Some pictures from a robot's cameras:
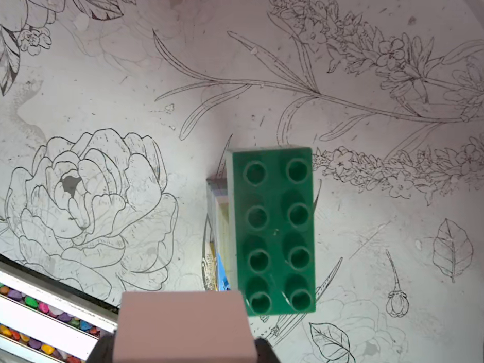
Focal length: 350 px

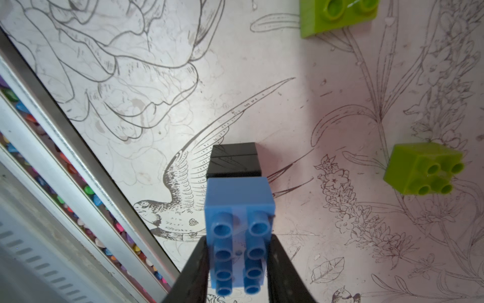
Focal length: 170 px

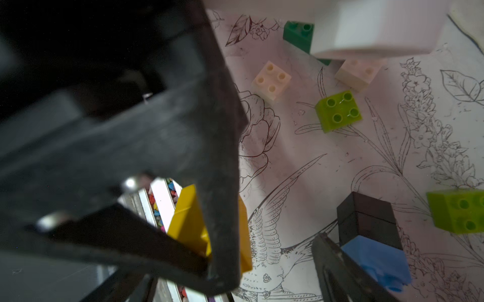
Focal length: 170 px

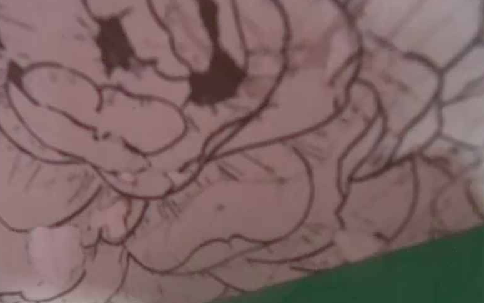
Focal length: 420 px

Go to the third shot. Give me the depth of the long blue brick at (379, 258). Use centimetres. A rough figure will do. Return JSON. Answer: {"value_cm": 12}
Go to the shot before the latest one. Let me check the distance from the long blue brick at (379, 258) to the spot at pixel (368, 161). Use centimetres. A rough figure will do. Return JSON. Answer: {"value_cm": 9}
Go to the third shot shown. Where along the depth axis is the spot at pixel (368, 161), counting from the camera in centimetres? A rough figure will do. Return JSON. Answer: {"value_cm": 18}
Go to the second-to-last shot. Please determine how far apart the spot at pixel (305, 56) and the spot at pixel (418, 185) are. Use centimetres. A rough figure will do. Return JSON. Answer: {"value_cm": 17}
